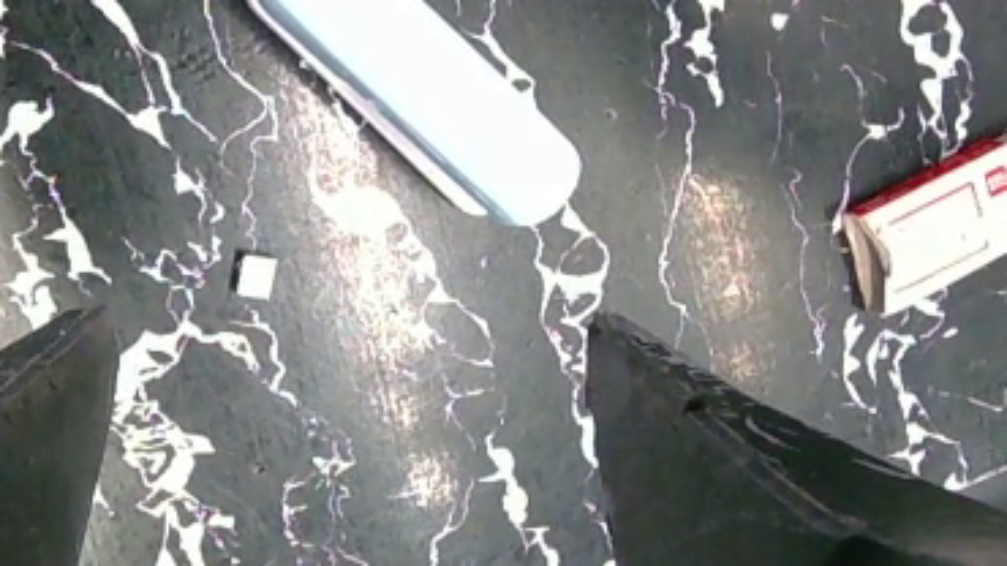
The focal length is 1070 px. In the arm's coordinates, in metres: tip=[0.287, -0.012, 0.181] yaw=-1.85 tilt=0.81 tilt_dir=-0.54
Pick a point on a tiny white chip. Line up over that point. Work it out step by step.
Tiny white chip: at (254, 273)
Where the gripper would land: (194, 204)
Gap right in the picture: about 0.018 m
Gap up in the picture: about -0.021 m
Picture right, in the arm's axes = (cos(yaw), sin(yaw)) = (cos(-1.85), sin(-1.85)) = (-0.276, -0.961)
Picture up, in the arm's axes = (-sin(yaw), cos(yaw)) = (0.961, -0.276)
Move = gap right * picture right + gap up * picture up = 0.018 * (-0.276, -0.961) + (-0.021) * (0.961, -0.276) = (-0.025, -0.012) m
New position = tip + move = (0.287, -0.012) + (-0.025, -0.012) = (0.262, -0.024) m
Length of the move = sqrt((-0.025)^2 + (-0.012)^2) = 0.028 m
Lined up before moving (within 0.02 m)? 0.028 >= 0.02, so no
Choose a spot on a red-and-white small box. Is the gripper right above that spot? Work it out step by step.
Red-and-white small box: at (962, 213)
Where the gripper would land: (194, 204)
Gap right in the picture: about 0.272 m
Gap up in the picture: about -0.005 m
Picture right, in the arm's axes = (cos(yaw), sin(yaw)) = (cos(-1.85), sin(-1.85)) = (-0.276, -0.961)
Picture up, in the arm's axes = (-sin(yaw), cos(yaw)) = (0.961, -0.276)
Move = gap right * picture right + gap up * picture up = 0.272 * (-0.276, -0.961) + (-0.005) * (0.961, -0.276) = (-0.080, -0.260) m
New position = tip + move = (0.287, -0.012) + (-0.080, -0.260) = (0.207, -0.272) m
Length of the move = sqrt((-0.080)^2 + (-0.260)^2) = 0.272 m
Lined up (within 0.02 m)? 0.272 >= 0.02, so no
